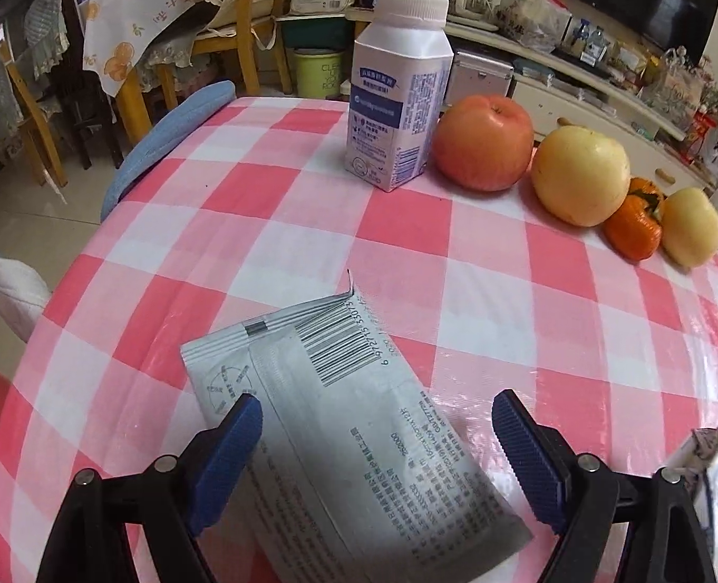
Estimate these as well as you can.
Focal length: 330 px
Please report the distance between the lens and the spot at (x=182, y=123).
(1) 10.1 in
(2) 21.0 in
1
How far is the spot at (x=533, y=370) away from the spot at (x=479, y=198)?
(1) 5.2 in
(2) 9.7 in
1
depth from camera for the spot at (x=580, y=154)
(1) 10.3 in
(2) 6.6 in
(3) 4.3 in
2
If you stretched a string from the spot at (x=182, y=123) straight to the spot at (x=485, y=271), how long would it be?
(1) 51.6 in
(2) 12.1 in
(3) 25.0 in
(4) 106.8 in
2
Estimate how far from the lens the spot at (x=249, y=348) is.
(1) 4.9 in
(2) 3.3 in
1
